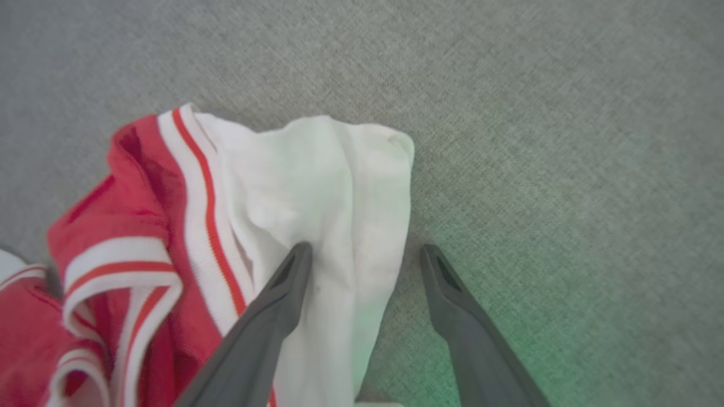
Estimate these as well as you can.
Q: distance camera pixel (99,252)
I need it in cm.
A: It's about 8.6 centimetres away.
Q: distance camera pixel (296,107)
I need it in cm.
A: It's about 10.8 centimetres away.
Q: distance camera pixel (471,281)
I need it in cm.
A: It's about 9.5 centimetres away.
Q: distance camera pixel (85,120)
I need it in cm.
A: It's about 12.1 centimetres away.
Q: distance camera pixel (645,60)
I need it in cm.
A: It's about 10.2 centimetres away.
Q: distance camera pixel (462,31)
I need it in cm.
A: It's about 10.7 centimetres away.
